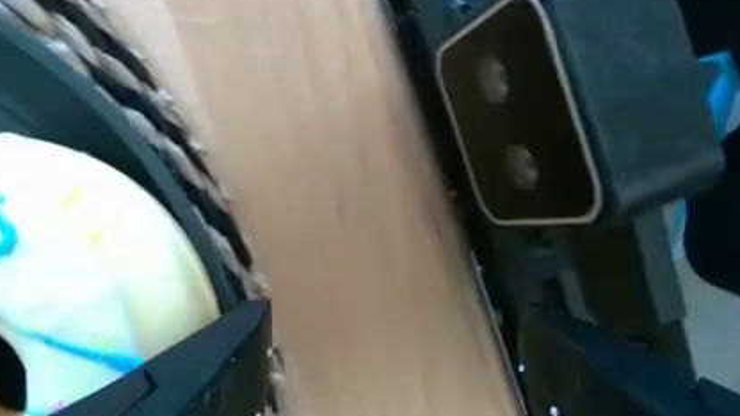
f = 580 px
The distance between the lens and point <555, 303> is 137 millimetres.
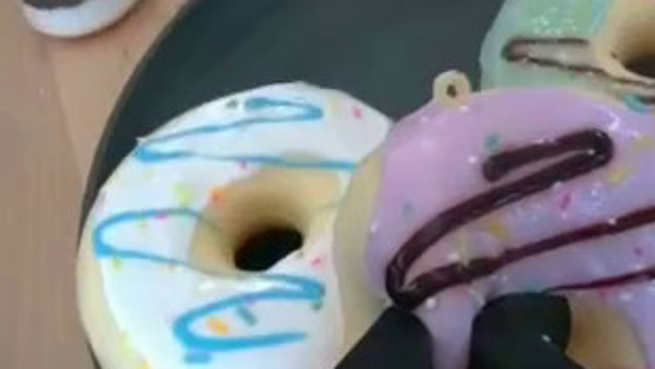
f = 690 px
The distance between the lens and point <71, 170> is 235 millimetres.
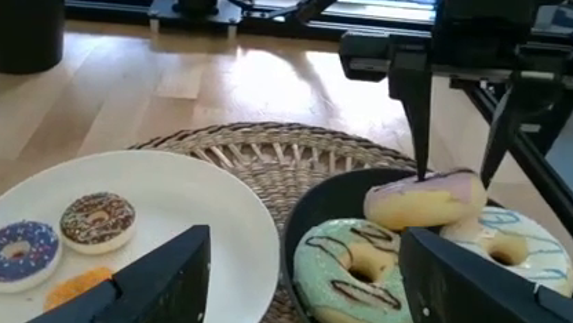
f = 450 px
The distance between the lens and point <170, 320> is 76 millimetres.
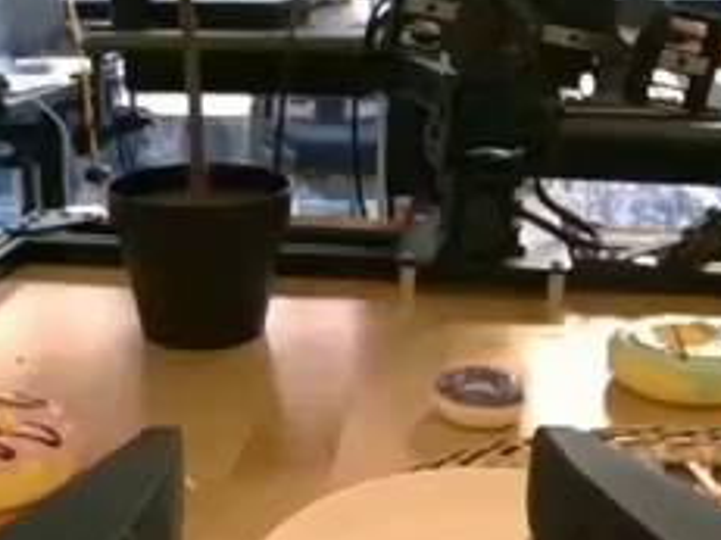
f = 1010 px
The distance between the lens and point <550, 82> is 590 millimetres.
